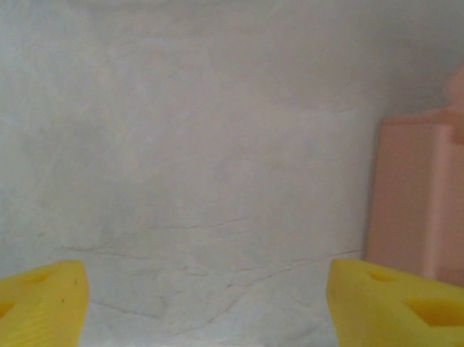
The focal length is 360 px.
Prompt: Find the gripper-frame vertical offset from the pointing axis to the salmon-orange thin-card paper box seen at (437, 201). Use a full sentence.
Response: The TCP, moving up or down in the gripper frame to center on the salmon-orange thin-card paper box seen at (437, 201), needs to go 0.029m down.

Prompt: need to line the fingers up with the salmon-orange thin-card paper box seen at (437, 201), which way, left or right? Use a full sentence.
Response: Horizontally, the salmon-orange thin-card paper box seen at (437, 201) is offset from the gripper to the right.

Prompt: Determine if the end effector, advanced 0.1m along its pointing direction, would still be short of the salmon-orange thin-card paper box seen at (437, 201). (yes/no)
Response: no

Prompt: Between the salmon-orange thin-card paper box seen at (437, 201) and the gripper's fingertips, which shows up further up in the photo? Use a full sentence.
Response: In the photo, the salmon-orange thin-card paper box seen at (437, 201) appears further up.

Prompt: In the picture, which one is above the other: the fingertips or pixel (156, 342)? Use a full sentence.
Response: In the picture, the fingertips are above pixel (156, 342).

